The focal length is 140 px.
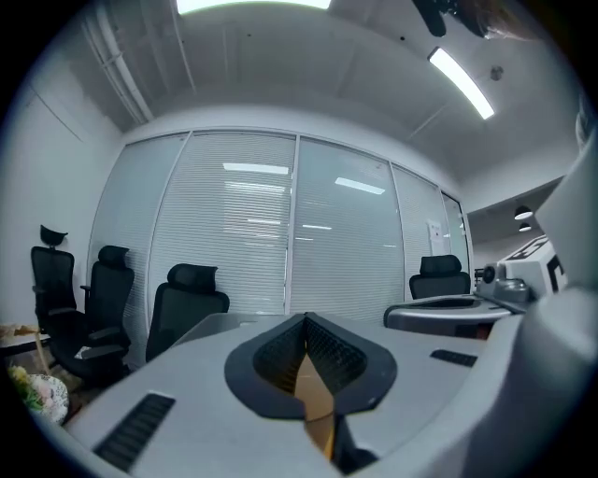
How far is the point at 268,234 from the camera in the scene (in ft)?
3.16

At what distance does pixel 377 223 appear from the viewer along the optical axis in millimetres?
1152

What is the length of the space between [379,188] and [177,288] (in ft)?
5.95

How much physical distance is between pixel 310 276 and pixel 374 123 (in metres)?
2.12

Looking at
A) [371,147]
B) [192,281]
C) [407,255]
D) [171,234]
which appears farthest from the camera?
[371,147]

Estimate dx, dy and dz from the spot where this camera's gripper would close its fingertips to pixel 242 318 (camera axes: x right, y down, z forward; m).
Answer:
(-0.190, 0.187, 0.277)

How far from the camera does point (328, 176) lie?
114.3 centimetres

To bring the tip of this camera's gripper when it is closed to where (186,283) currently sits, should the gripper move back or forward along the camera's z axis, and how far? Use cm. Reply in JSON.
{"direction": "forward", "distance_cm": 56.6}

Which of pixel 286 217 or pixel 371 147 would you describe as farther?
pixel 371 147

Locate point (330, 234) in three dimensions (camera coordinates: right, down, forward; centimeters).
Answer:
(21.8, -4.9, 104.9)

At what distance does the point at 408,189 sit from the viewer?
52.75 inches

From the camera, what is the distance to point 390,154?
138.2 cm

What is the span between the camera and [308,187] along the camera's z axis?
42.84 inches

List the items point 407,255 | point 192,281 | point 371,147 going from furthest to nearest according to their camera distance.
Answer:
point 371,147 > point 407,255 > point 192,281

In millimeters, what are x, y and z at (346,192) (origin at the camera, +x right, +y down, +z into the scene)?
(385, -418, 1144)

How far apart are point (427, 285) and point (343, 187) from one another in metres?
1.04

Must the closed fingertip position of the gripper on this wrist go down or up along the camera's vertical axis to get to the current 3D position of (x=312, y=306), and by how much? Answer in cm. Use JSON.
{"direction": "down", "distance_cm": 40.6}

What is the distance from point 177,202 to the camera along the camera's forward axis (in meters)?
0.86

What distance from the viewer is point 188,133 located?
949 millimetres

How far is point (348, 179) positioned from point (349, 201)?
22.1 cm

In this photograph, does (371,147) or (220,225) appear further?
(371,147)

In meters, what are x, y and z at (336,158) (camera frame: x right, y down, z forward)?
(0.336, -0.790, 1.203)

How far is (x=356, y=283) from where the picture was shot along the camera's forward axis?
3.352 feet

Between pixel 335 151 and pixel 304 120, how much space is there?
499 mm

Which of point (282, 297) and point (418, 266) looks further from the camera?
point (418, 266)

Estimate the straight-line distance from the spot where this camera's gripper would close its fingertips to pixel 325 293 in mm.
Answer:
930

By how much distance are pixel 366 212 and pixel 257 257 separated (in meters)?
0.96
